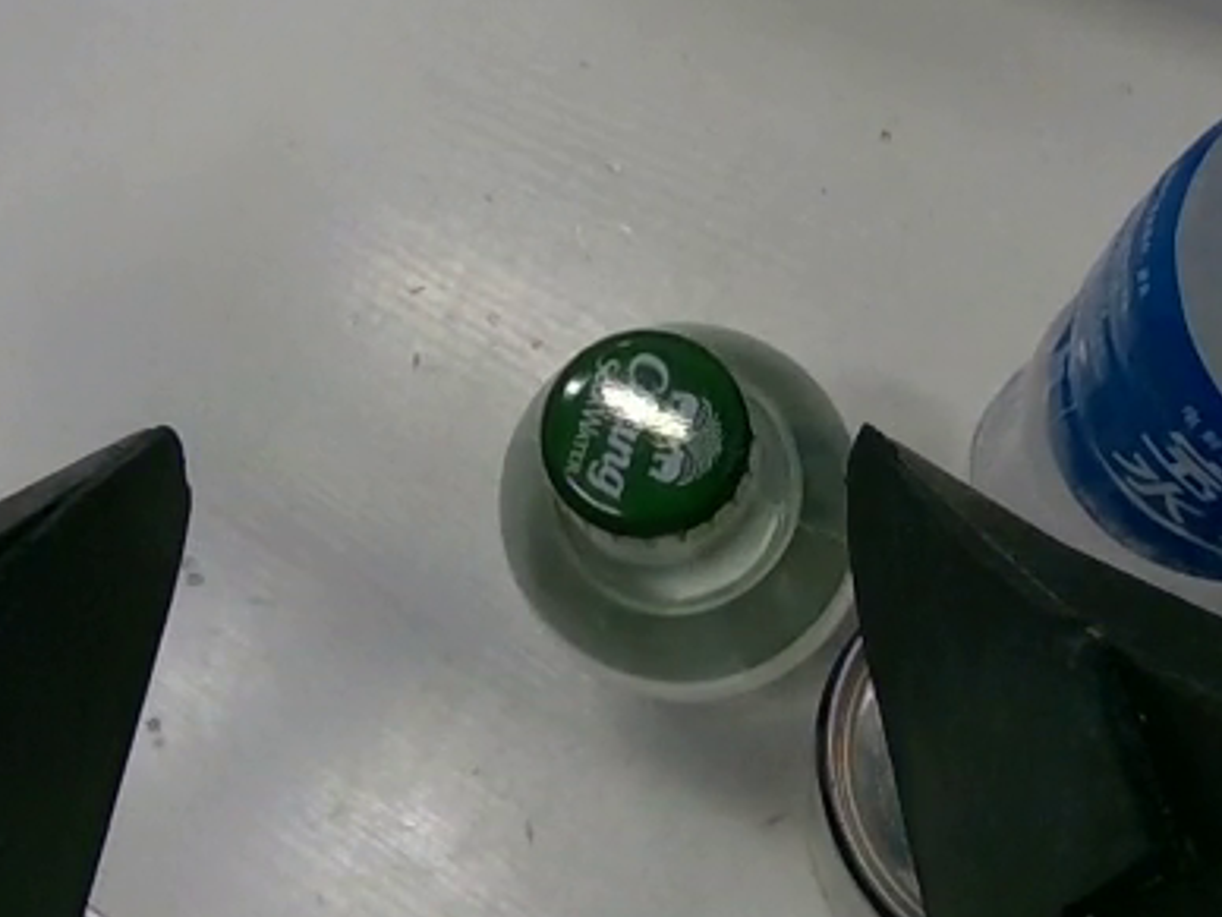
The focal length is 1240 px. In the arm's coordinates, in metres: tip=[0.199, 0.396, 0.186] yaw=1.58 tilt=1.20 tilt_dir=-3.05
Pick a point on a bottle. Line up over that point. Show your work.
Bottle: pixel (672, 477)
Going straight down, the gripper lands at: (528, 482)
Gap right in the image ≈ 0.018 m
Gap up in the image ≈ 0.000 m
Image right, in the arm's axes = (cos(yaw), sin(yaw)) = (cos(1.58), sin(1.58)) = (-0.009, 1.000)
Image up, in the arm's axes = (-sin(yaw), cos(yaw)) = (-1.000, -0.009)
Move = gap right × image right + gap up × image up = 0.018 × (-0.009, 1.000) + 0.000 × (-1.000, -0.009) = (0.000, 0.018) m
New position = tip + move = (0.199, 0.396) + (0.000, 0.018) = (0.199, 0.414) m
Distance to move = √(0.000² + 0.018²) = 0.018 m
Already lined up (within 0.02 m)? 0.018 < 0.02, so yes
